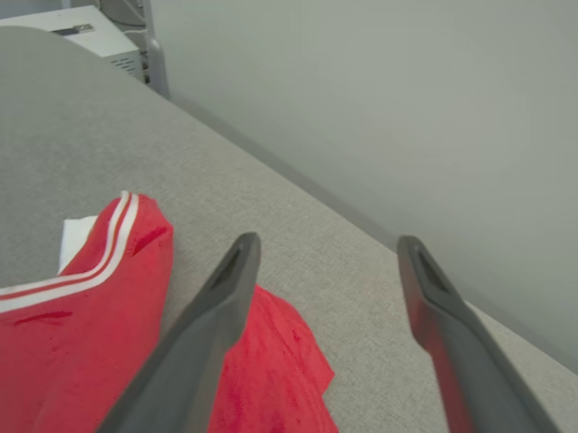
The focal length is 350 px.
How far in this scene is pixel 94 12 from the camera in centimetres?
95.2

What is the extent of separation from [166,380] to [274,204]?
318 mm

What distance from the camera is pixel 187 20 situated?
648 millimetres

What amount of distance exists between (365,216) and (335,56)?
26.9 cm

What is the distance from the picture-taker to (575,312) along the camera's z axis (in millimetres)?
440

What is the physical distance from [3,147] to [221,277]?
38.2 cm

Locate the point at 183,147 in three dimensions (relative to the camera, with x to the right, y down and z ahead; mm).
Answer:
(-121, -79, 407)

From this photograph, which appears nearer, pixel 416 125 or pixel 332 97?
pixel 416 125

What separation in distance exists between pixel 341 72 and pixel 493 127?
0.216 m

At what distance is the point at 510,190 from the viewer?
413mm

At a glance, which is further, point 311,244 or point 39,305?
point 311,244

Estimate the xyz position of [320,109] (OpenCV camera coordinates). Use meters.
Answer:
(0.051, -0.170, 0.548)

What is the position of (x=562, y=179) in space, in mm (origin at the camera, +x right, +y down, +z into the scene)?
(311, -42, 366)

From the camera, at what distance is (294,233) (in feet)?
1.173

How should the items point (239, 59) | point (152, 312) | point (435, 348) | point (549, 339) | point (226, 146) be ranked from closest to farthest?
point (435, 348)
point (152, 312)
point (226, 146)
point (549, 339)
point (239, 59)

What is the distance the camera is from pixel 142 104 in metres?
0.451

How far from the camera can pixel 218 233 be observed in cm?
33.3

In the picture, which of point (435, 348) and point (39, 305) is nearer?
point (435, 348)

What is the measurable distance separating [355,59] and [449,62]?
0.419 feet

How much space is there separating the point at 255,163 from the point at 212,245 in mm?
143

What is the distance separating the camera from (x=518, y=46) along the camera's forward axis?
1.079 ft

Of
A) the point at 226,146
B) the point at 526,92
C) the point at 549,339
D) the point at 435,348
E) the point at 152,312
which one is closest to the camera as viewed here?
the point at 435,348

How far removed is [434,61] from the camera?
392mm
